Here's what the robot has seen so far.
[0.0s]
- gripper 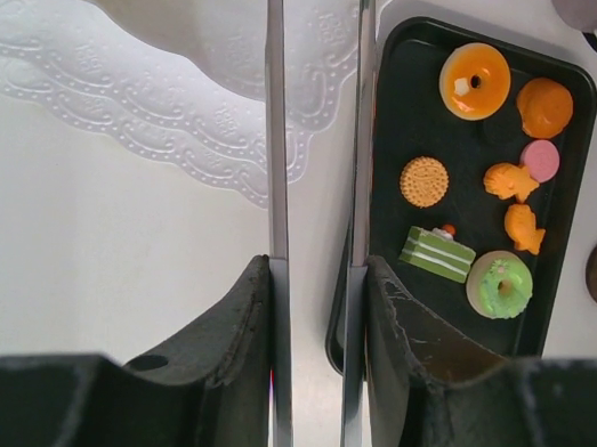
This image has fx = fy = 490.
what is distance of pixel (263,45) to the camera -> ~18.4 cm
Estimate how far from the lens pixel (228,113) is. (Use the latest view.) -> ~41.9 cm
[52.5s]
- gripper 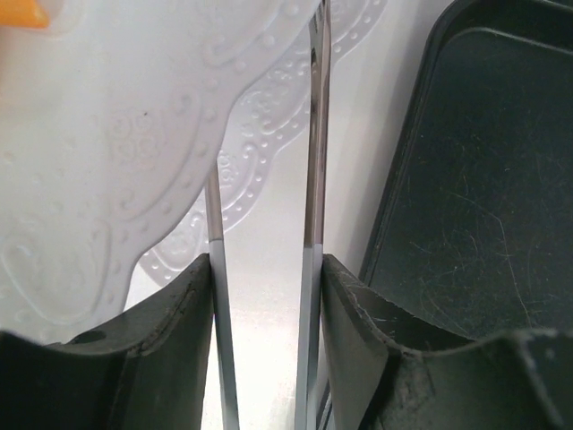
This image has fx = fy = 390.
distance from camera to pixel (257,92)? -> ~20.8 cm
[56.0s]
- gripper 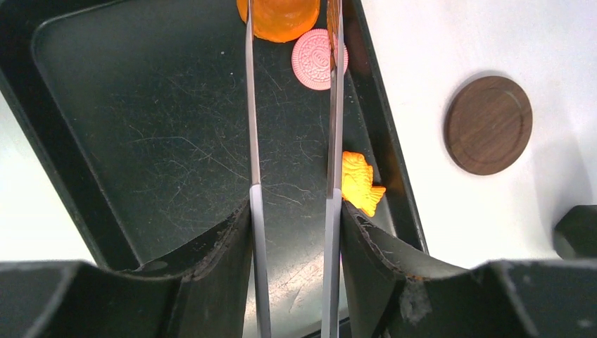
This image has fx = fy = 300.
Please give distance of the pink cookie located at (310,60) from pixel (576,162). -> ~29.6 cm
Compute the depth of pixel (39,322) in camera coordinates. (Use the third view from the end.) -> ~42.3 cm
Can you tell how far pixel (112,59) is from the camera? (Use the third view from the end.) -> ~39.9 cm
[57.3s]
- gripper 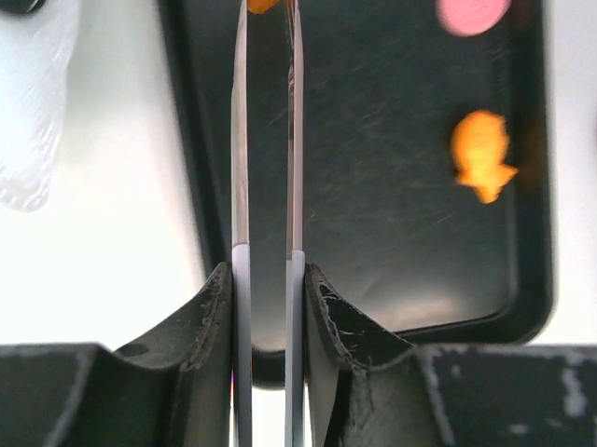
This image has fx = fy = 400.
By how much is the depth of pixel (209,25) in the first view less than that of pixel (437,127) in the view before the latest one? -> 9.3 cm
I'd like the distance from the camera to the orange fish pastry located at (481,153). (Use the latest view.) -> ~27.6 cm
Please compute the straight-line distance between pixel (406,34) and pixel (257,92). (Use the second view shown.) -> ~9.0 cm
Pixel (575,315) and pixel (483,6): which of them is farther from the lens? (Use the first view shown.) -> Pixel (575,315)
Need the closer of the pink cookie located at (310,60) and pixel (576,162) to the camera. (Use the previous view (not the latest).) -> The pink cookie located at (310,60)
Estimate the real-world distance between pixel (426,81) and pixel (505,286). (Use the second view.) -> ~14.1 cm
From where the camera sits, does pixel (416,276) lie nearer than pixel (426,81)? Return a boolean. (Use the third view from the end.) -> False
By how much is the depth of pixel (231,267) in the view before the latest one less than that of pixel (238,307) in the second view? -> 15.5 cm
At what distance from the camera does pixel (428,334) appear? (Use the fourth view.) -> ~31.1 cm
